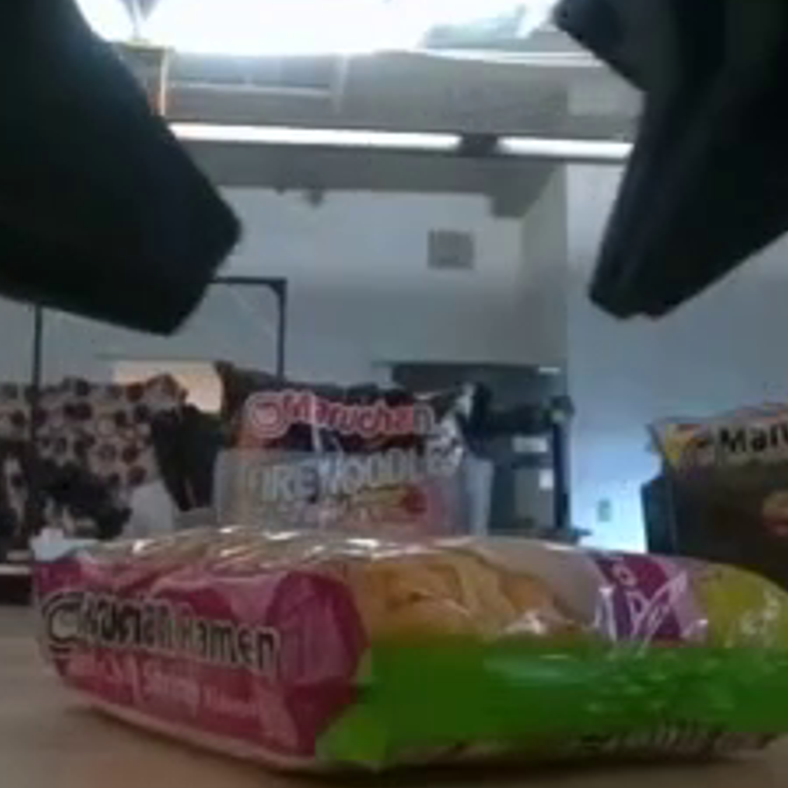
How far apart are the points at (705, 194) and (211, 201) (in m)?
0.125
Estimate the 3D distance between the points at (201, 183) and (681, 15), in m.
0.148
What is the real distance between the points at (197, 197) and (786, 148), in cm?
14.1
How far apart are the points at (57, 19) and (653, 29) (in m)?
0.167
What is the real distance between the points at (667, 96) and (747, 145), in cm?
3.0
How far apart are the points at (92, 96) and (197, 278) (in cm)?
2.9
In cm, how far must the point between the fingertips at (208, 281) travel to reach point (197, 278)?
1.7
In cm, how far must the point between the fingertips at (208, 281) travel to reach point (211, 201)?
1.9
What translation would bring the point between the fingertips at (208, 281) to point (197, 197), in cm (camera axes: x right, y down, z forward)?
-0.1, -1.0, -1.8
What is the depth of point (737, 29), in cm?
23.4
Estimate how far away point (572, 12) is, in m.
0.314
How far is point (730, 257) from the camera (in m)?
0.244
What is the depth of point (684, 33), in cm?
25.6
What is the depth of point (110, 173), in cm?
16.0
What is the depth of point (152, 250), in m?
0.163
